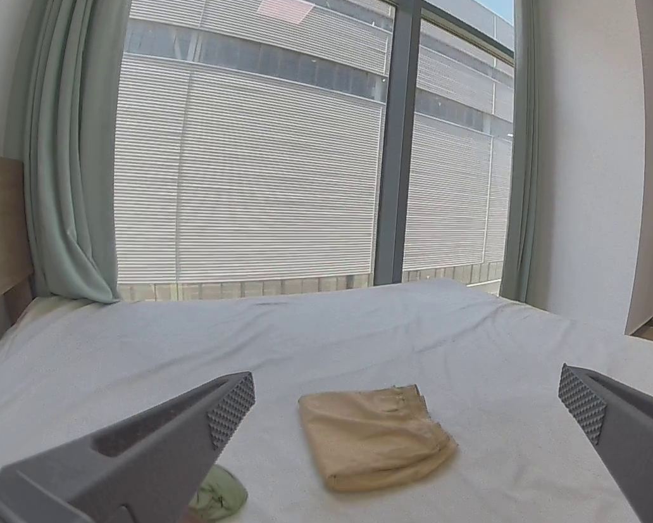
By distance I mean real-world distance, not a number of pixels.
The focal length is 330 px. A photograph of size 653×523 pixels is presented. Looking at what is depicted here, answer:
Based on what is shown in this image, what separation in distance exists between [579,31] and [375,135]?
5.559 feet

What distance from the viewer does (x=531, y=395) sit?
66.8 cm

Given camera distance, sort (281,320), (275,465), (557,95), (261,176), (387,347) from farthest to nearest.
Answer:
(557,95) → (261,176) → (281,320) → (387,347) → (275,465)

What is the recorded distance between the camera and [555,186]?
1822 mm

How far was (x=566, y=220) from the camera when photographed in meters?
1.78

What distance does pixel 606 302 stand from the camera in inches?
62.66

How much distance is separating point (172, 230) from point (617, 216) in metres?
2.40

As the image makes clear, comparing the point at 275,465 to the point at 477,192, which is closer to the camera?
the point at 275,465

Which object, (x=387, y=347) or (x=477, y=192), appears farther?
(x=477, y=192)

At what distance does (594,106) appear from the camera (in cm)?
149.0

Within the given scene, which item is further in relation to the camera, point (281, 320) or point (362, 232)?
point (362, 232)

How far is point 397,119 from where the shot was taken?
5.302 ft

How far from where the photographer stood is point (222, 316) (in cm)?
116.4

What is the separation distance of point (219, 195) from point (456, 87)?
62.25 inches

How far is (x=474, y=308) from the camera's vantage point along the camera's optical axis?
1.33 meters

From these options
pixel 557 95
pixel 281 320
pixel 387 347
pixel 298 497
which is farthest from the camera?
pixel 557 95

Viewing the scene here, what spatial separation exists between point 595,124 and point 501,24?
1161 mm

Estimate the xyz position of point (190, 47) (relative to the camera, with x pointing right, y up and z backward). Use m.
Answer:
(-0.632, 0.885, -1.219)

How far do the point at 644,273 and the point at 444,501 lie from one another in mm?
2147

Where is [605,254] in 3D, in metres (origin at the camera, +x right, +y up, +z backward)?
(1.707, -0.015, -1.571)

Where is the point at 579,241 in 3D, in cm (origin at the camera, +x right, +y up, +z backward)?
(161.7, 8.4, -171.4)

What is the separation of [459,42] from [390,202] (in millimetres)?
1259

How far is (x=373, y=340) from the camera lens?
1.02 metres
